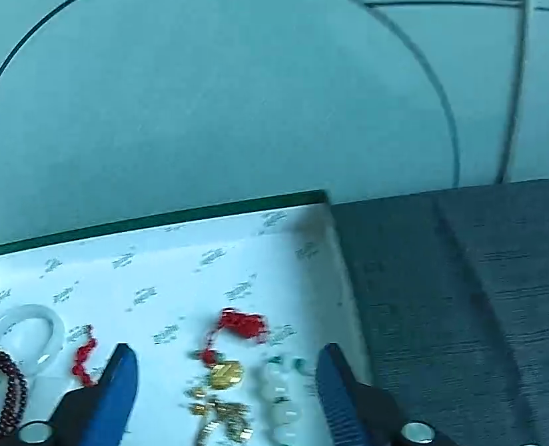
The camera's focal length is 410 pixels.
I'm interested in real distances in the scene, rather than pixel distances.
[request] For the log: distance between the spot at (38, 368) and the spot at (400, 394)?
[reply] 25 centimeters
[request] What's the depth to the spot at (164, 441)?
[reply] 21 centimeters
[request] What's the straight distance from the spot at (213, 387) over to the spot at (515, 281)?
[reply] 22 centimeters
[request] What is the depth value of the spot at (515, 281)?
[reply] 26 centimeters
[request] Is the spot at (38, 368) nearer to the camera than the spot at (432, 441), or the other way round?
[reply] the spot at (432, 441)
[request] Estimate the distance from the camera to the spot at (400, 394).
[reply] 21 centimeters
[request] Compute the depth of the spot at (213, 387) in camera coordinates.
[reply] 23 centimeters
